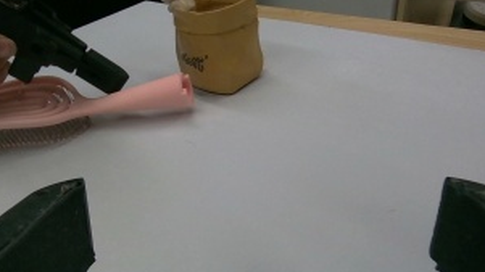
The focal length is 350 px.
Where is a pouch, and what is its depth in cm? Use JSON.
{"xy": [218, 47], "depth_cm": 29.9}
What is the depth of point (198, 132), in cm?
28.8
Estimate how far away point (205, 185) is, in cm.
23.7
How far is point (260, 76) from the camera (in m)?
0.347
